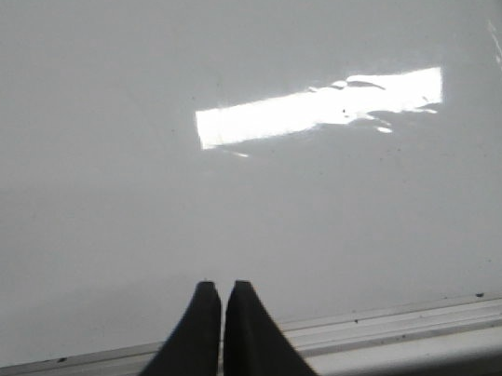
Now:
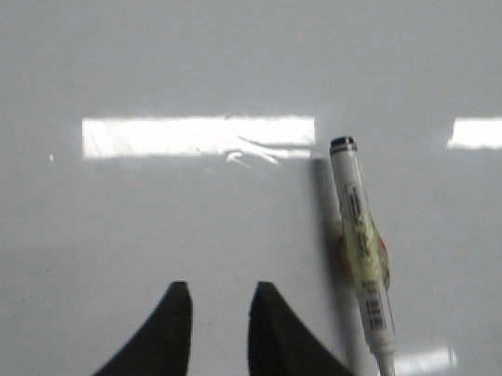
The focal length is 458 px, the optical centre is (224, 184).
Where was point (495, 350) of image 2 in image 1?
out of view
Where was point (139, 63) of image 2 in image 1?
out of view
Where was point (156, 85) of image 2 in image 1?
out of view
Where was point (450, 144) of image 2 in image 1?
out of view
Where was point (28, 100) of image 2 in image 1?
out of view
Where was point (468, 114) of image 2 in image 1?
out of view
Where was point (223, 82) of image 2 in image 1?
out of view
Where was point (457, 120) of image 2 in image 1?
out of view
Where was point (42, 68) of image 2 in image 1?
out of view
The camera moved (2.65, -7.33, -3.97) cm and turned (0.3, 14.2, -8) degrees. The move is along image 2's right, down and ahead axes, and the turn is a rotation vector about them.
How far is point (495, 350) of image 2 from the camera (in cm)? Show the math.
Same point in image 1: out of view, so can't triangulate
Depth by eye ≈ 27.8 cm
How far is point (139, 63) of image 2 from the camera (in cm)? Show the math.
Same point in image 1: out of view, so can't triangulate
Depth by eye ≈ 24.2 cm
